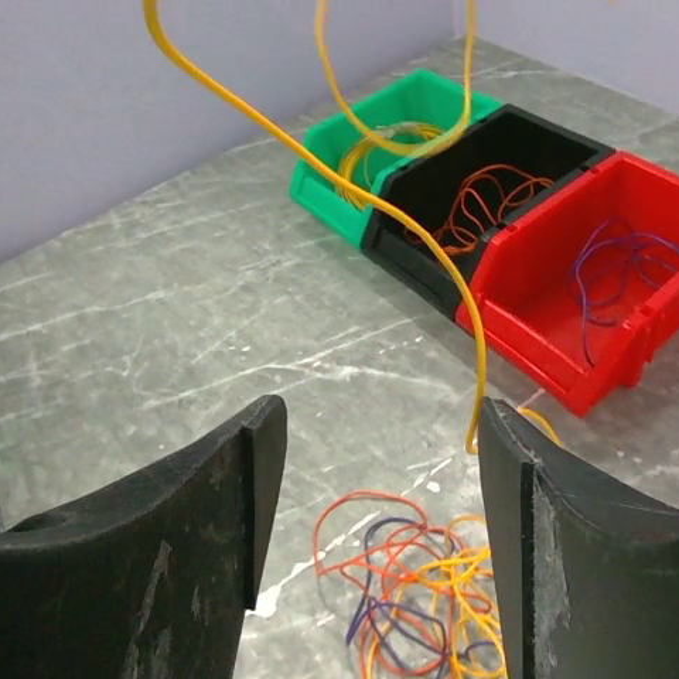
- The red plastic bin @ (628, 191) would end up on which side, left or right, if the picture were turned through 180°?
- left
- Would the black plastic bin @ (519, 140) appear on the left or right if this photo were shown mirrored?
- left
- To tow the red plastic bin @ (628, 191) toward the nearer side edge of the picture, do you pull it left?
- no
